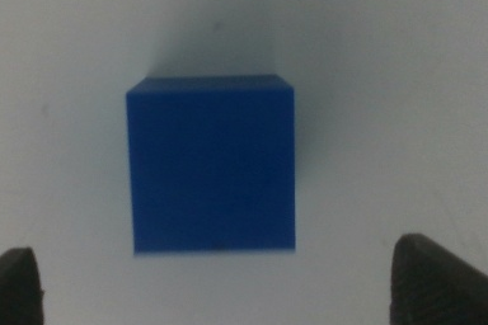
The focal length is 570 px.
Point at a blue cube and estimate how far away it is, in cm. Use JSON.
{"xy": [212, 164], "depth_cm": 17.0}
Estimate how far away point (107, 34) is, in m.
0.22
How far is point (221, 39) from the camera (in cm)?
21.5
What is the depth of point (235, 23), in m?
0.21
